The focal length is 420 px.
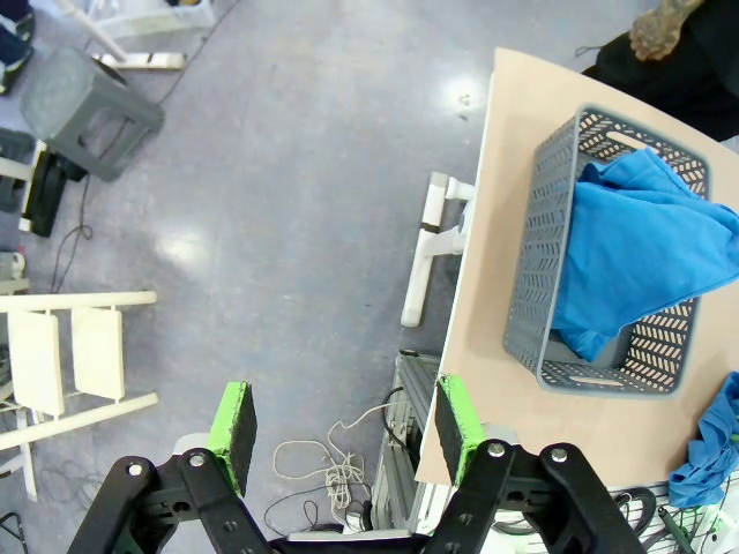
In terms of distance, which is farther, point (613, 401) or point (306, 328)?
point (306, 328)

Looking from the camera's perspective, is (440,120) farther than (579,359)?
Yes

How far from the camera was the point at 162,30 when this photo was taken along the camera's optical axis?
1273 mm

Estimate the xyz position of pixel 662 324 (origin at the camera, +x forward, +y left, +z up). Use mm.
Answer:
(449, -380, -59)

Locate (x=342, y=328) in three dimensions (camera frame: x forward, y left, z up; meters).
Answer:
(1.354, 0.088, -0.159)

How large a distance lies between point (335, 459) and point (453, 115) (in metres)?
1.26

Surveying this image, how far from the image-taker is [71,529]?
134.6 centimetres

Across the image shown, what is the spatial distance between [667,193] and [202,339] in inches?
53.32

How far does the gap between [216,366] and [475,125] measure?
3.978 ft

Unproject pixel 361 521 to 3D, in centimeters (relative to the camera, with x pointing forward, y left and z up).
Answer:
(122.4, 2.5, -79.8)

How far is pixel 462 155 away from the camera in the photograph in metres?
1.36

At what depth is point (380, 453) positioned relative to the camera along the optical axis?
1.37 metres

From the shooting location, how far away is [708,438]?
0.49 m

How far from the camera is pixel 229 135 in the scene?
131.3 centimetres

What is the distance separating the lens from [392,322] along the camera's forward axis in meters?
1.36

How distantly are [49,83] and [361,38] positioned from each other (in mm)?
1062

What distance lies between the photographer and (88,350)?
113.6cm

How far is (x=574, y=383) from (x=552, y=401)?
0.407 feet

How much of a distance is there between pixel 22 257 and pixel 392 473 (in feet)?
5.22

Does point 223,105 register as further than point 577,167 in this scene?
Yes

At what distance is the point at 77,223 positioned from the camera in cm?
129.6
